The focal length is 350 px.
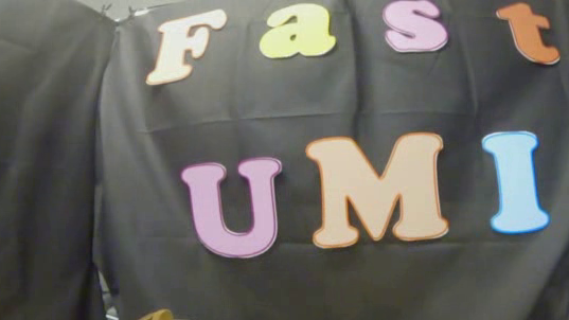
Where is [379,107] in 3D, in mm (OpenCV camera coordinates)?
(254, -171, 919)

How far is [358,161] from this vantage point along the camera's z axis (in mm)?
887

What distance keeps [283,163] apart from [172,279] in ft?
1.702

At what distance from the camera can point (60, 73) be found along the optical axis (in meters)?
0.965

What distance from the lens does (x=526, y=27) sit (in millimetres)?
864

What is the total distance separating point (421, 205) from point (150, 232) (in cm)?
79.3

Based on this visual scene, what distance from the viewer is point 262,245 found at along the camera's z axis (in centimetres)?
90.2

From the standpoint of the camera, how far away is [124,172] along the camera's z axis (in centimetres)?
105.2

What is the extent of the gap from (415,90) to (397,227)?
436 millimetres

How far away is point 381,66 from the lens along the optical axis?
950 mm

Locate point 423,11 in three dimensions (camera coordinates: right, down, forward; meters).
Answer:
(0.421, -0.577, 0.967)

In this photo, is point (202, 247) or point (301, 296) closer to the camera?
point (301, 296)

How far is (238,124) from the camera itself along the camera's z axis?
100.7 cm

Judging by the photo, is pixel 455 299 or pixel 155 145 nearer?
pixel 455 299

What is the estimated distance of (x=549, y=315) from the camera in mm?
618

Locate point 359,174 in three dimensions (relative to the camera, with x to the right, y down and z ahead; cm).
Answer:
(19.2, 3.9, 87.8)

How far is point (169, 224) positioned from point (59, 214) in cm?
36.3

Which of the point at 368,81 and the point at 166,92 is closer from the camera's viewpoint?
the point at 368,81

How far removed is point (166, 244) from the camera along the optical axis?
984 mm

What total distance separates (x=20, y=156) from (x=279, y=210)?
2.594ft

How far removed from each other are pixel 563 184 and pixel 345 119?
0.637 metres
